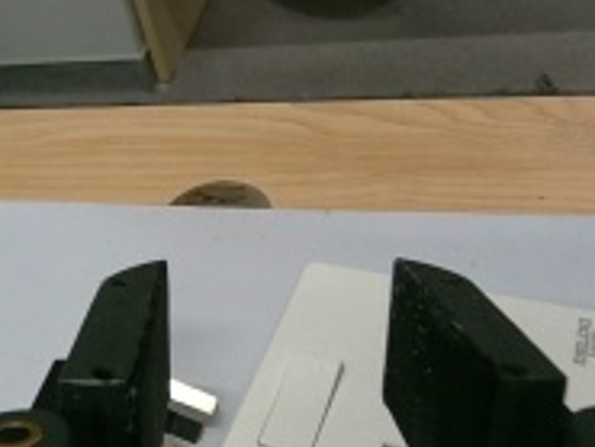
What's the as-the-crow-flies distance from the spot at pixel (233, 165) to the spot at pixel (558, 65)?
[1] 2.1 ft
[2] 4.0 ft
[2]
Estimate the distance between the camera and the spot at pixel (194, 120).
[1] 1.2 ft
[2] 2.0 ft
[1]
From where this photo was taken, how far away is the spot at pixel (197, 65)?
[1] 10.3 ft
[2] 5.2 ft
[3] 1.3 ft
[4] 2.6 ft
[2]
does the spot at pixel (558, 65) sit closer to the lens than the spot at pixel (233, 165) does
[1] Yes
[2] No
[2]
